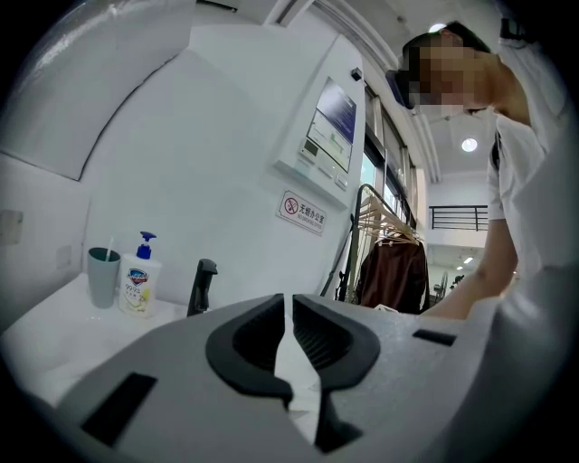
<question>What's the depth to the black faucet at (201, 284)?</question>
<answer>10.9 inches</answer>
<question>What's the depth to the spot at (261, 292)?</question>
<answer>19.0 inches</answer>
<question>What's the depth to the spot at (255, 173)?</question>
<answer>17.8 inches</answer>
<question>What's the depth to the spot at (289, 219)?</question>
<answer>21.1 inches</answer>
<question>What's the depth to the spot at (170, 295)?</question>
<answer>12.4 inches</answer>
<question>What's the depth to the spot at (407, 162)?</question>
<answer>114.0 inches</answer>
